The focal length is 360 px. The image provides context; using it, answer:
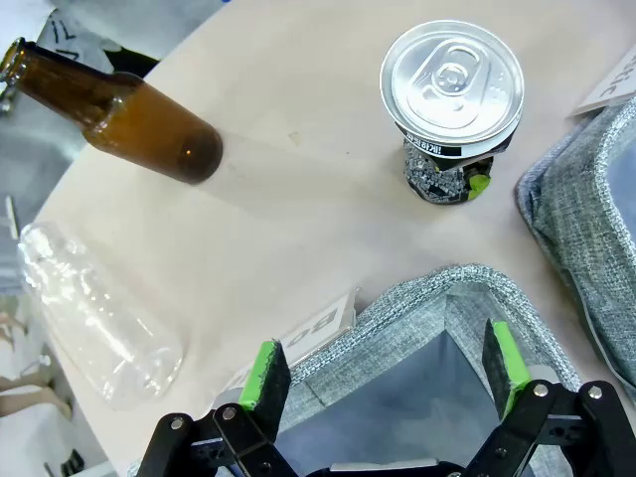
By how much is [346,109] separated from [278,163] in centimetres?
6.7

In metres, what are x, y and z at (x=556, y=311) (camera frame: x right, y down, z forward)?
(0.163, 0.046, 0.207)

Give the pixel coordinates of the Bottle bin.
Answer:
(436, 299)

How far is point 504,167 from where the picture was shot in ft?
0.742

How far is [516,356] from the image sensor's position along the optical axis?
0.099m

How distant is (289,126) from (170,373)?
9.08 inches

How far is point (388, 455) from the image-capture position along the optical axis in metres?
0.223

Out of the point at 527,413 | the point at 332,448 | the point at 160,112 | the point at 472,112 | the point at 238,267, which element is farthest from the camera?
the point at 238,267

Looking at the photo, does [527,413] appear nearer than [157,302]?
Yes

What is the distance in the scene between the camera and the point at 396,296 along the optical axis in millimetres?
170

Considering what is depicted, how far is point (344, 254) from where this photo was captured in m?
0.252

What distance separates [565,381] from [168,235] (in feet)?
1.000

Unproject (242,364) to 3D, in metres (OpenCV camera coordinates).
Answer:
(-0.059, 0.093, 0.265)

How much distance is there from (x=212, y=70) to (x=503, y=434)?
34.5cm

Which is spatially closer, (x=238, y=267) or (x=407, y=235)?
(x=407, y=235)

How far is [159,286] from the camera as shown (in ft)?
0.965

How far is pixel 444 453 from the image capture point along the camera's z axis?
0.695 ft

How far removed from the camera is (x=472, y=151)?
0.119 meters
